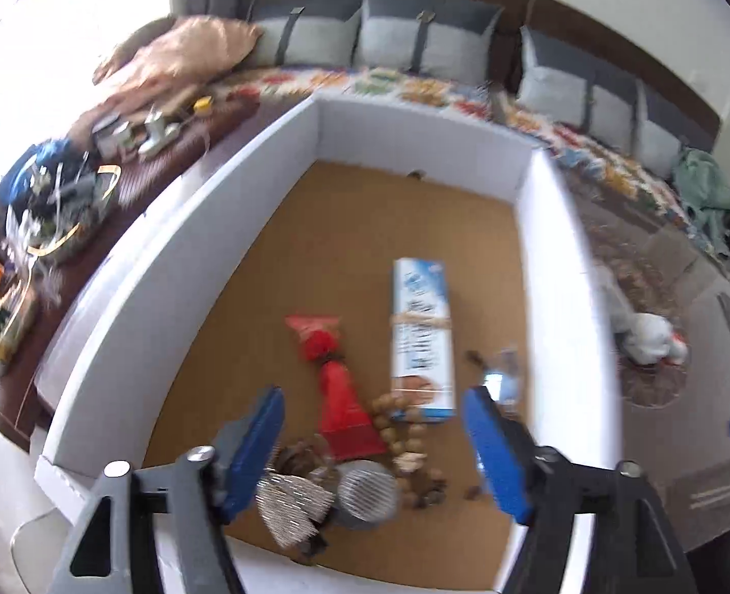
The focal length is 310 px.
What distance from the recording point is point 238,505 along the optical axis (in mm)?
61

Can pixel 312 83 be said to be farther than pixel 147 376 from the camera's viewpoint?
Yes

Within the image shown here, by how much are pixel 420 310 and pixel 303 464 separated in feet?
0.489

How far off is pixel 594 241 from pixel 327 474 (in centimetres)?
48.1

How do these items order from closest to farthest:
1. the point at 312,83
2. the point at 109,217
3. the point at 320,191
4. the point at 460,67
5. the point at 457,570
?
the point at 457,570, the point at 320,191, the point at 109,217, the point at 312,83, the point at 460,67

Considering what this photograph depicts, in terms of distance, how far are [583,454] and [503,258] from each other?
0.244 m

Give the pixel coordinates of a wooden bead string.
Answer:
(405, 439)

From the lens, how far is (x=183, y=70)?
2.424 feet

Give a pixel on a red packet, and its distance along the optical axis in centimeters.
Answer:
[339,405], 20.4 centimeters

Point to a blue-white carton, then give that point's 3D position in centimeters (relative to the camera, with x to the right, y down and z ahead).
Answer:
[423,333], at (4.6, 2.8, 24.2)

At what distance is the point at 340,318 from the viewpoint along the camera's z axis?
0.903ft

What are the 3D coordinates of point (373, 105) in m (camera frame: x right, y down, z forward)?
(0.010, -0.249, 0.353)

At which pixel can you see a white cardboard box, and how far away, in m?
(420,124), 0.359 m

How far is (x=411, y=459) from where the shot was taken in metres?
0.192

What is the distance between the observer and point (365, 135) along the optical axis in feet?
1.278

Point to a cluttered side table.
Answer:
[48, 200]

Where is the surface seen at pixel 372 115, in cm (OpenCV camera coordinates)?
(0.9, -23.9, 36.6)

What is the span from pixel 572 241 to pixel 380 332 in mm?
185

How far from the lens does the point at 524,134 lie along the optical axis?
763mm

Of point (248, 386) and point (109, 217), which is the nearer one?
point (248, 386)

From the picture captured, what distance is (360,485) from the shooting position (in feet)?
0.424

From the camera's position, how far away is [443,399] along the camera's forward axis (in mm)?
211
